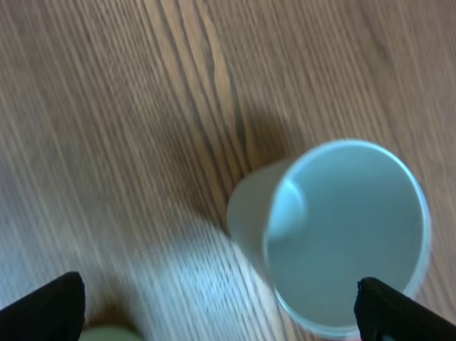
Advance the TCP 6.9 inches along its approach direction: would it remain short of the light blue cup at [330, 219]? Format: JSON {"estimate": false}
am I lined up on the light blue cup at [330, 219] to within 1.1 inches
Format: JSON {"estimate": false}
